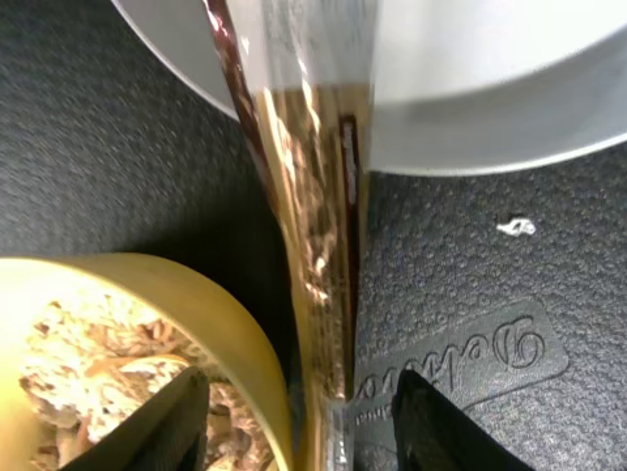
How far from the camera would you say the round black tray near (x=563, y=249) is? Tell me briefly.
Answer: About 12 cm.
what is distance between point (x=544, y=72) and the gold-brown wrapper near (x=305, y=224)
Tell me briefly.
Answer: 8 cm or so.
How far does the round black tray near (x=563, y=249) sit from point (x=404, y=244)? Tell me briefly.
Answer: Somewhere around 4 cm.
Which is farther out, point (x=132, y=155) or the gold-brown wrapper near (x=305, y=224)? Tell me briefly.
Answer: Point (x=132, y=155) lies farther out.
